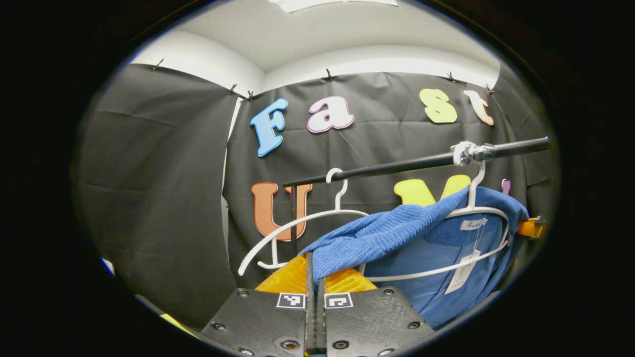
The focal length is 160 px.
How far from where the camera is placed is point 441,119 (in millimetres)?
483

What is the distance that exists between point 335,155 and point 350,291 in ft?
1.861

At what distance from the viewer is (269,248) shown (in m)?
0.613

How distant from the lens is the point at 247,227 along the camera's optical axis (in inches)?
25.74

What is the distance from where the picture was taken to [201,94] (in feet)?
1.808

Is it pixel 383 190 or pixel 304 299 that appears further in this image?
pixel 383 190

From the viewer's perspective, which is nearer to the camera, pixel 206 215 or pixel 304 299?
pixel 304 299

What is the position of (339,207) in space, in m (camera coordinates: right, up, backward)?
(0.039, -0.050, -0.278)

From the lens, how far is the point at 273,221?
0.627m

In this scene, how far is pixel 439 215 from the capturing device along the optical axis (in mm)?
119

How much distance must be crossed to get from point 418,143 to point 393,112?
18.2cm

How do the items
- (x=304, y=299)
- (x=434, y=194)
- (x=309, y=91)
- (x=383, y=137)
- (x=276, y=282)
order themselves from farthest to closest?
(x=309, y=91)
(x=383, y=137)
(x=434, y=194)
(x=276, y=282)
(x=304, y=299)

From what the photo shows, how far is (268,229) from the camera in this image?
624 millimetres

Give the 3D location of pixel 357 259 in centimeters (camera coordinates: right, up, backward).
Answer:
(3.1, -6.6, -10.4)

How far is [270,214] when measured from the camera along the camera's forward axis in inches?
24.94

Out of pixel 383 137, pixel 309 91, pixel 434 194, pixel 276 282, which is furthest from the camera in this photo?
pixel 309 91

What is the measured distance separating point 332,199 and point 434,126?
1.844 feet

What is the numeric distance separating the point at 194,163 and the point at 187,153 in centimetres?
6.6

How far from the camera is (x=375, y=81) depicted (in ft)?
1.954

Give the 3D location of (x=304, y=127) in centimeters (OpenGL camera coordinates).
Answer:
(-5.5, 27.5, -66.2)

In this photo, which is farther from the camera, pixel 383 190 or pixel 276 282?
pixel 383 190

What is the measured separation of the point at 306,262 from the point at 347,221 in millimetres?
466

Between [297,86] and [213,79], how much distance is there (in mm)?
922
